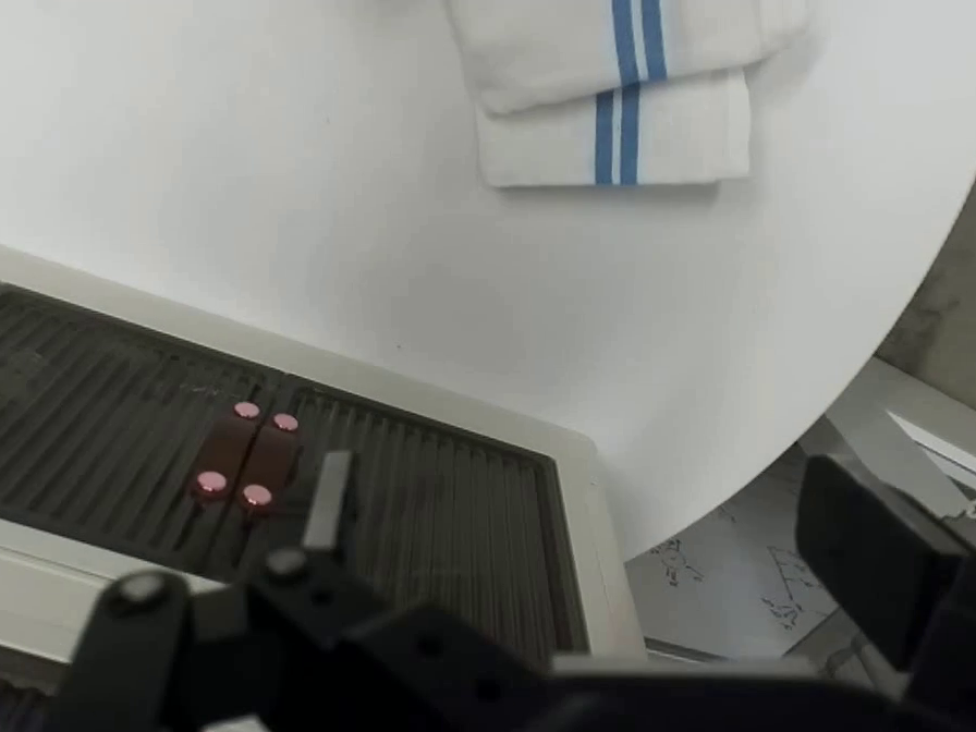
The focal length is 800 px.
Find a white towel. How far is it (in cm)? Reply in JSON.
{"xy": [559, 50], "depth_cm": 44.3}
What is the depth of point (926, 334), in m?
1.388
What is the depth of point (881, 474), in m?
0.805
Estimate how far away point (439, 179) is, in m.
0.531
